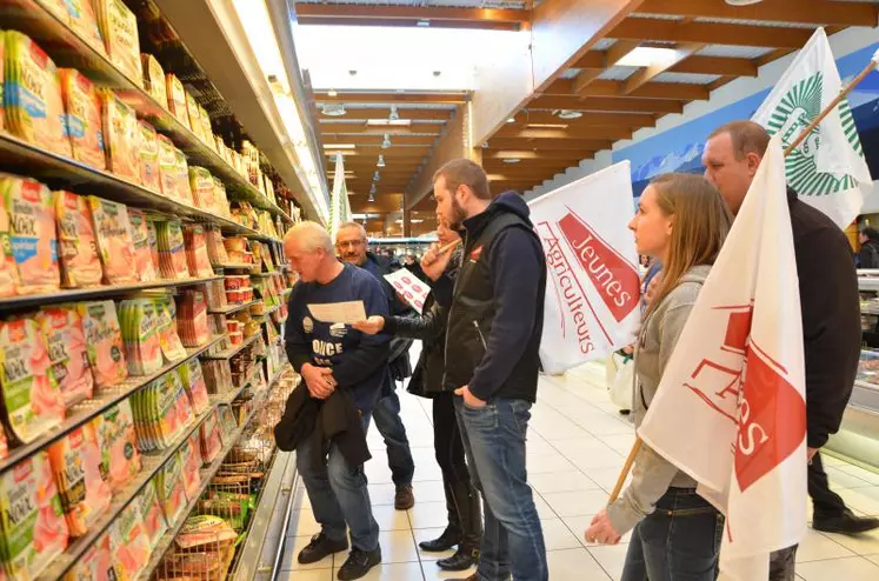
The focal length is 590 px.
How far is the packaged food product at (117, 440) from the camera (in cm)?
154.2
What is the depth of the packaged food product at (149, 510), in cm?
174.7
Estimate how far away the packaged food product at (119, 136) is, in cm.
159.4
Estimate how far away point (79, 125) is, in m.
1.400
